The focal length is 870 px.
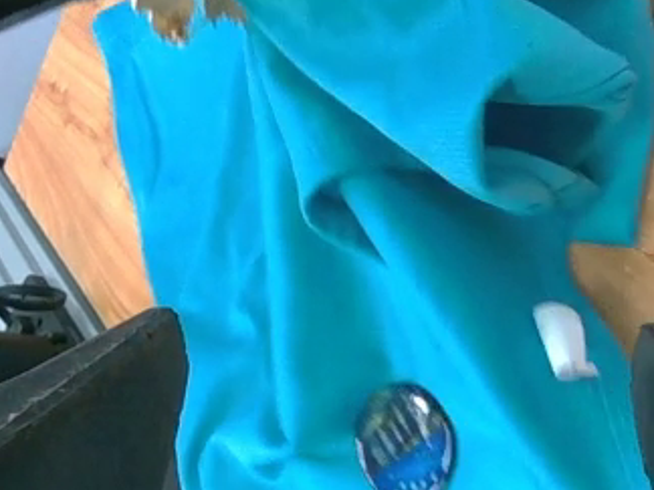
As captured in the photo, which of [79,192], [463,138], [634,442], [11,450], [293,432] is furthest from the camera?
[79,192]

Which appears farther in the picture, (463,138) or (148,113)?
(148,113)

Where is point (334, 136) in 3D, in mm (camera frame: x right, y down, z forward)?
(3, -30, 239)

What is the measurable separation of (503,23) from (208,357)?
26.3 centimetres

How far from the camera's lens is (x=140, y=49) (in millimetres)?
566

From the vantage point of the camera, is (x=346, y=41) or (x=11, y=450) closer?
(x=11, y=450)

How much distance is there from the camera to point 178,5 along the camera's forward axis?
0.847 ft

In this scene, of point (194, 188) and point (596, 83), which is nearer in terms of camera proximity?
point (596, 83)

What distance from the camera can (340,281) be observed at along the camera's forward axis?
1.107ft

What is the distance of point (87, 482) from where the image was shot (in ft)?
0.372

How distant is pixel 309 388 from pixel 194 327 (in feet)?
0.385

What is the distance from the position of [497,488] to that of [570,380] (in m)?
0.054

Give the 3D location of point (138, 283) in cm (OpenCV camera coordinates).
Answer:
(-10.8, 2.2, 52.5)

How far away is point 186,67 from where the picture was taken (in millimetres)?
520

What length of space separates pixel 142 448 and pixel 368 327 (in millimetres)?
209

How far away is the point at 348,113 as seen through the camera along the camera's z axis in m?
0.240

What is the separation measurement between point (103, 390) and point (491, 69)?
4.56 inches

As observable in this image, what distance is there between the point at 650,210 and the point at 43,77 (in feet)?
1.882

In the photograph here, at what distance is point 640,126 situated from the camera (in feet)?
0.869

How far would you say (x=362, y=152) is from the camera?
0.240m

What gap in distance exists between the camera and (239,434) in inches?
14.85

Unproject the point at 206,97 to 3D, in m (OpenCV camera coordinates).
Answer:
(-0.065, -0.083, 0.495)

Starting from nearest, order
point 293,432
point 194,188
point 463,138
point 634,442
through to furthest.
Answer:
point 463,138 → point 634,442 → point 293,432 → point 194,188
